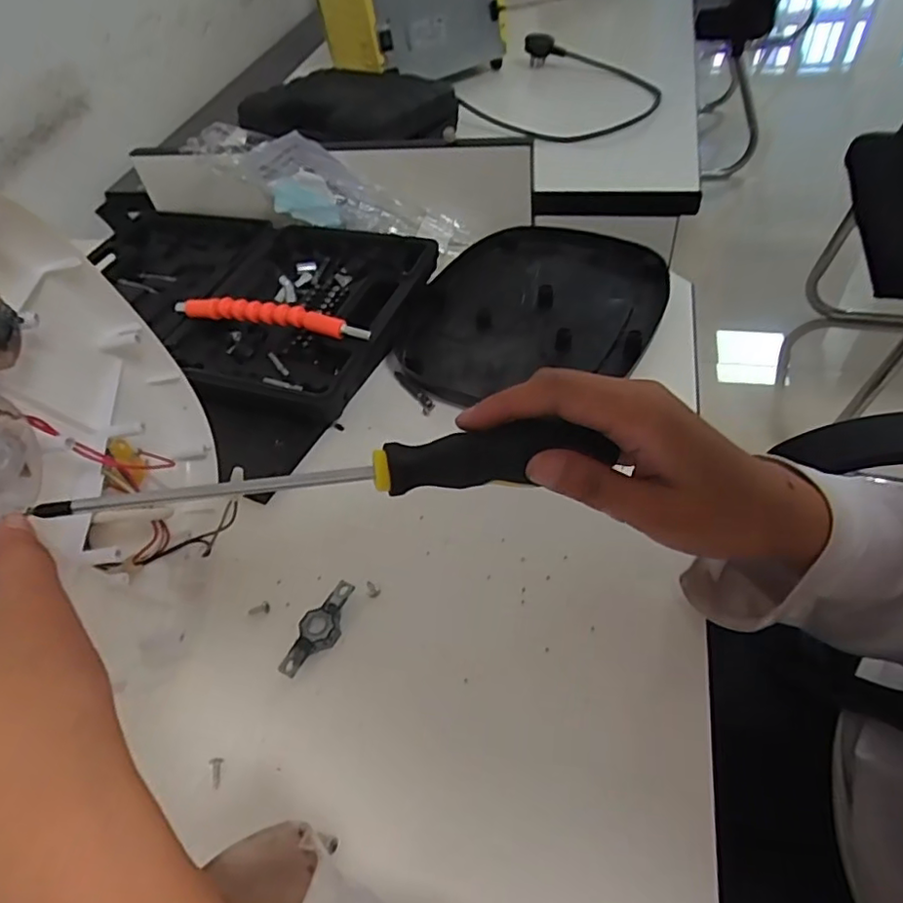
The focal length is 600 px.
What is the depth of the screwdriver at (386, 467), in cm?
24.0
